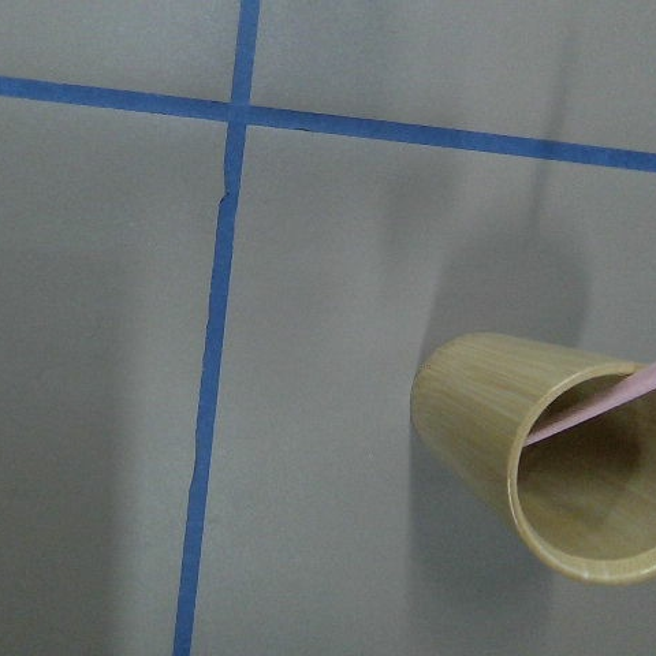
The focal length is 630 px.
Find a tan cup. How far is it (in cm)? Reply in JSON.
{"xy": [597, 495], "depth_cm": 27.9}
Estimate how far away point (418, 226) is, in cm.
34.7
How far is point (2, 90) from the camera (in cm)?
33.3
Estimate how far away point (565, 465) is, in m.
0.310
